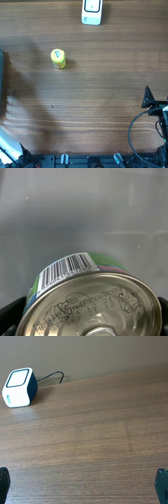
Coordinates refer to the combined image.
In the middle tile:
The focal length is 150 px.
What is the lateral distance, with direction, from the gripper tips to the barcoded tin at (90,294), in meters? Best guess: 0.001 meters to the right.
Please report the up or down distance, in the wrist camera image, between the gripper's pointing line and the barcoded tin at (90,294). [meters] Nudge it 0.027 meters up.
